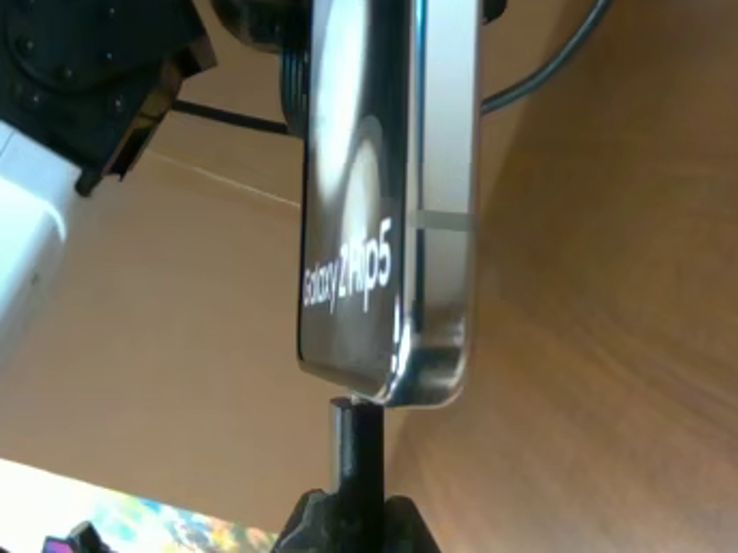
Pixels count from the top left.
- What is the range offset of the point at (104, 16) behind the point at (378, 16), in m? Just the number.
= 0.145
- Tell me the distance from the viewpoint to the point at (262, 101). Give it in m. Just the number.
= 0.751
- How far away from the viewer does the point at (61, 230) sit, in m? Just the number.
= 0.245
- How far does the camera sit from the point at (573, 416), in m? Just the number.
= 0.514
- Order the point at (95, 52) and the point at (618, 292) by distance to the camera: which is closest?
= point at (95, 52)
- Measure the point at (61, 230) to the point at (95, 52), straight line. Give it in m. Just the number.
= 0.063
